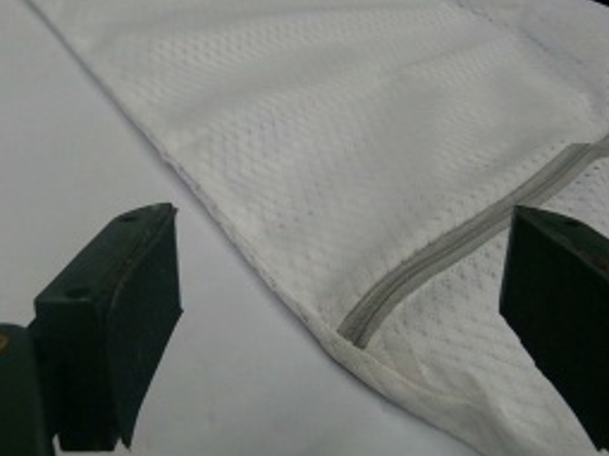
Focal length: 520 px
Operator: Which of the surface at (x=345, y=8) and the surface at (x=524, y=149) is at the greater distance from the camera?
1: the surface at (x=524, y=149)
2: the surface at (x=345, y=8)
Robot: 2
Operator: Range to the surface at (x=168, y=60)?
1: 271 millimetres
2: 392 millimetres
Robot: 1
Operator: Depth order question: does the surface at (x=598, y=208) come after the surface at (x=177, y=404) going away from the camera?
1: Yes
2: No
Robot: 1
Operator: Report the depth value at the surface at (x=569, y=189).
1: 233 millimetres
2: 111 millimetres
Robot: 1
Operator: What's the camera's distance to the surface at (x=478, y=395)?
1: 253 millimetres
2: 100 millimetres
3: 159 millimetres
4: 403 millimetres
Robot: 3
